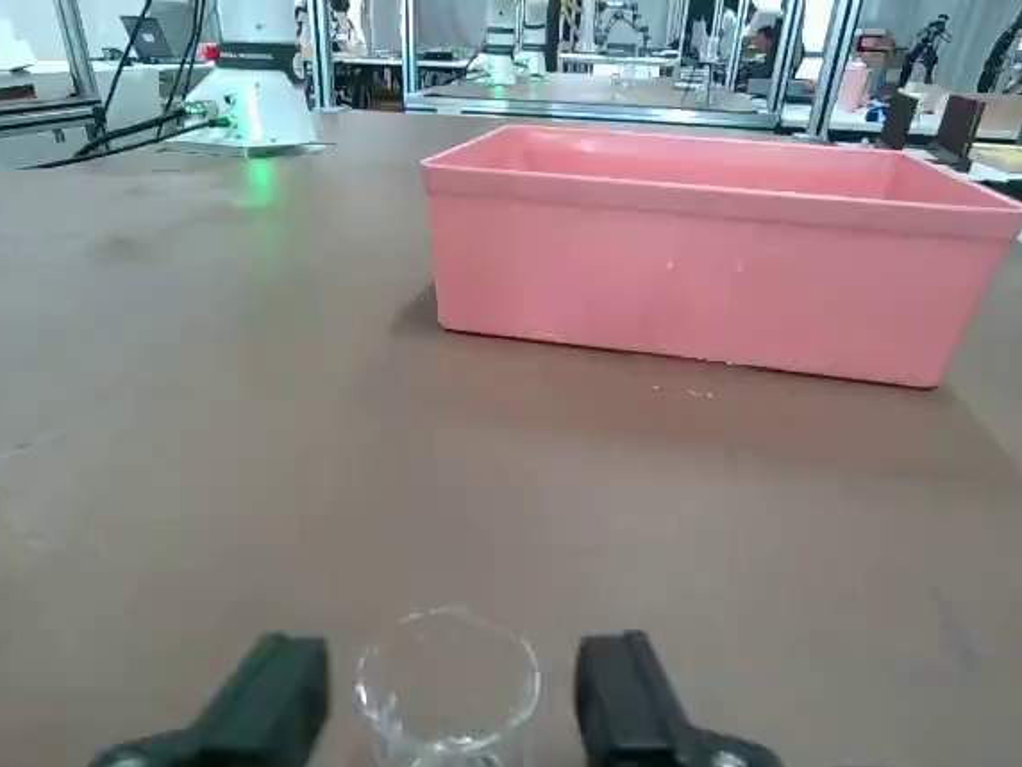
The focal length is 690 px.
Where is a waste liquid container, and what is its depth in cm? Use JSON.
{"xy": [710, 269], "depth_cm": 38.1}
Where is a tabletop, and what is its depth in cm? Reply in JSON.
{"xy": [211, 449], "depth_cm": 30.9}
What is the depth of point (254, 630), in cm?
21.6
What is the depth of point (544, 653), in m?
0.21
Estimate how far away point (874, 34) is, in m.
3.24
